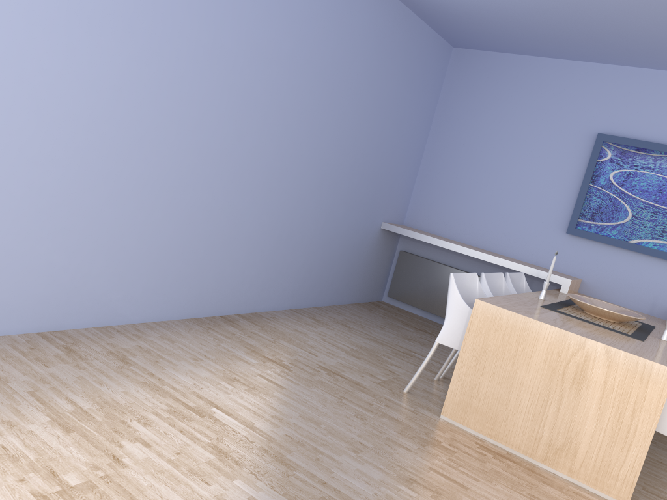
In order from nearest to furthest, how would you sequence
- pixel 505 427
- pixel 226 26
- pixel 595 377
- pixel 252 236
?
pixel 595 377 → pixel 505 427 → pixel 226 26 → pixel 252 236

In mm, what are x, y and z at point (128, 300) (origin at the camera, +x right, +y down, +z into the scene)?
(-1213, 299, 3420)

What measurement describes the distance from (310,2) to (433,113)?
2.28 meters

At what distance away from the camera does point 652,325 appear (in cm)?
408

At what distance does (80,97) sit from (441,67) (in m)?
3.86

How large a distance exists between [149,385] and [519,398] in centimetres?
189

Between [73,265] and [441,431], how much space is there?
2158 mm

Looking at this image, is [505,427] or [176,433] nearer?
[176,433]

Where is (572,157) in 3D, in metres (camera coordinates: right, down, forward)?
(2.13, -0.83, 5.16)

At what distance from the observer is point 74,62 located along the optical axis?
275cm

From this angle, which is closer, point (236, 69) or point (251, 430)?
point (251, 430)

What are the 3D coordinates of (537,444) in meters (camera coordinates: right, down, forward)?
(1.06, 1.01, 3.01)

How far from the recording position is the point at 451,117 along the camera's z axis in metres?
5.80

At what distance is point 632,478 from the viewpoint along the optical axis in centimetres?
276

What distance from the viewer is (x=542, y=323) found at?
301cm

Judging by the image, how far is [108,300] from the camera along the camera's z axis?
10.8 ft

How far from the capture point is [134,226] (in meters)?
3.30

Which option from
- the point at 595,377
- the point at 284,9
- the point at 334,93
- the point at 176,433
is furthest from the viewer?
the point at 334,93

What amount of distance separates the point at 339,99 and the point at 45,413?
3.13 meters

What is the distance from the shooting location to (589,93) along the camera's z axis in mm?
5103

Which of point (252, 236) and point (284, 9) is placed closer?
point (284, 9)

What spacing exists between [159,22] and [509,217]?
3632 millimetres

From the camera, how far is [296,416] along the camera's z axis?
2818 mm
